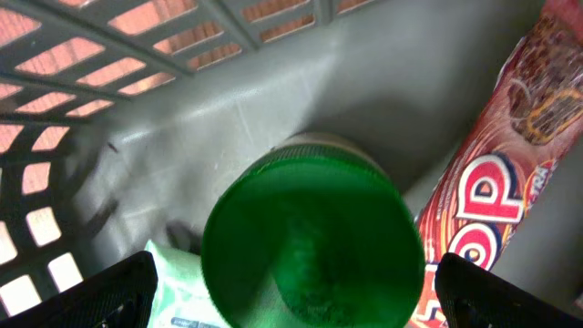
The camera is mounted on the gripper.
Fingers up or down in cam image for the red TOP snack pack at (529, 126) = up
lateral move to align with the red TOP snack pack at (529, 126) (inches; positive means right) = +4
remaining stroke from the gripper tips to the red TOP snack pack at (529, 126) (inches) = 2
